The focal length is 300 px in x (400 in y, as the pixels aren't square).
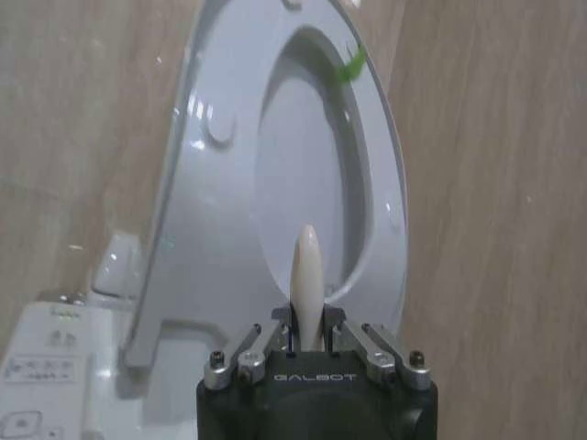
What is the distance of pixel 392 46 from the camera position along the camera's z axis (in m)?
0.938

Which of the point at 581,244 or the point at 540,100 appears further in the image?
the point at 540,100

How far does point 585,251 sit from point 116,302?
2.584ft

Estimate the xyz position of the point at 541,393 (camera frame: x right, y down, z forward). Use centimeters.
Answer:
(45.6, 23.9, 54.0)

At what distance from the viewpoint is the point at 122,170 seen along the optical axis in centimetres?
55.6

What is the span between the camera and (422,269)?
2.533 ft

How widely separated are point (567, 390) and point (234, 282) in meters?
0.605

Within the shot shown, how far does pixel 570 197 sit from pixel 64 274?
3.106ft

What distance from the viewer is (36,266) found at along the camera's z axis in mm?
497

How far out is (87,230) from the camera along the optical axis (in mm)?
532

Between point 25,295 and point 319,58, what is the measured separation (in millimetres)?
568

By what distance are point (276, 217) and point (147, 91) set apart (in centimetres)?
34.2

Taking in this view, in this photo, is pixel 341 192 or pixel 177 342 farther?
pixel 341 192

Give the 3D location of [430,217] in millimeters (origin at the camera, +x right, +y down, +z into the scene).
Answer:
(360, -8, 784)

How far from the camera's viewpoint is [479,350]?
633 millimetres

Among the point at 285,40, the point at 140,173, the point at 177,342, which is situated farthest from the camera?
the point at 140,173

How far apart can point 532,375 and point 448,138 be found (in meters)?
0.457

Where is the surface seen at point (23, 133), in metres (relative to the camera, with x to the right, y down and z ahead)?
(-0.430, -0.105, 0.468)

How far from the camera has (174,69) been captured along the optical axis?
589 millimetres

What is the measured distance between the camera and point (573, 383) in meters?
0.510

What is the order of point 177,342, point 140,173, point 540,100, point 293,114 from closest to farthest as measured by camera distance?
point 177,342 < point 293,114 < point 140,173 < point 540,100

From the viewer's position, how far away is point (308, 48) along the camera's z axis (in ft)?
1.491

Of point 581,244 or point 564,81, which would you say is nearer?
point 581,244
